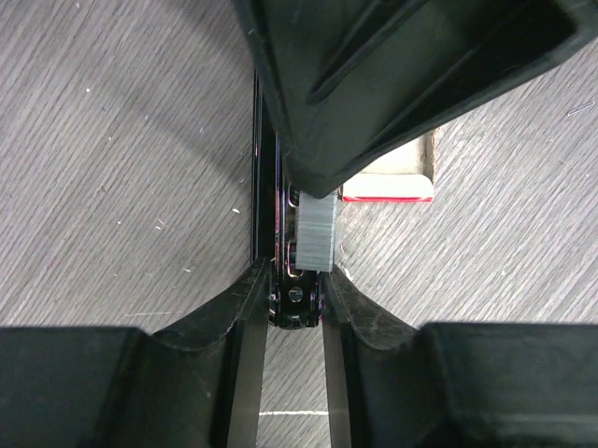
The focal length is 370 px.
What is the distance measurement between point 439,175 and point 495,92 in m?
0.10

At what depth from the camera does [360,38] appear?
0.240 feet

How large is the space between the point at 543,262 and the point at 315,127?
13.9 cm

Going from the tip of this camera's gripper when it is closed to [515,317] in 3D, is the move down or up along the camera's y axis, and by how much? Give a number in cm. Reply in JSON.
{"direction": "down", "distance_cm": 2.7}

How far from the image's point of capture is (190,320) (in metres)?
0.08

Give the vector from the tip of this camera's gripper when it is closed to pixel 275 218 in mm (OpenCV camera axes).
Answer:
(-7, -19, -4)

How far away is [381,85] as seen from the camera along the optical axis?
0.08 meters

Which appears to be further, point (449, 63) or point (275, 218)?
point (275, 218)

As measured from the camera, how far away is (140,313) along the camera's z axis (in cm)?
16.4

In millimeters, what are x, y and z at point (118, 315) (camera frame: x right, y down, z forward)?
(-82, 41, 164)

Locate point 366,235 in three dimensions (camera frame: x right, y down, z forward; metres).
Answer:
(0.030, 0.005, 0.163)

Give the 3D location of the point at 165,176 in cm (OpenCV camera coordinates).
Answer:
(-5.7, -2.1, 15.7)

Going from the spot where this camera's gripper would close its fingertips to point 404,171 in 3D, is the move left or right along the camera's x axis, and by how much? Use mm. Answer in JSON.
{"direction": "right", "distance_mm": 48}

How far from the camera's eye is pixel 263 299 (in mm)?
127

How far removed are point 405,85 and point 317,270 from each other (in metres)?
0.07

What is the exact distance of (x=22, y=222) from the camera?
0.16m

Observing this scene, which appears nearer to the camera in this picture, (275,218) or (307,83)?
(307,83)

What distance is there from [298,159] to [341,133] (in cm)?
1.5

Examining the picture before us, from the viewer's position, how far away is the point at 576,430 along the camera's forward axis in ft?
0.10

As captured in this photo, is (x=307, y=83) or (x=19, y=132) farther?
(x=19, y=132)

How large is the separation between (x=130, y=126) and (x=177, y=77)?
0.03m

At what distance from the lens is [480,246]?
0.17 m

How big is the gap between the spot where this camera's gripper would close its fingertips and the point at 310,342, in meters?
0.04

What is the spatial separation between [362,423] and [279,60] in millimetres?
77

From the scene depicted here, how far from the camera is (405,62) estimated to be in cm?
7.6
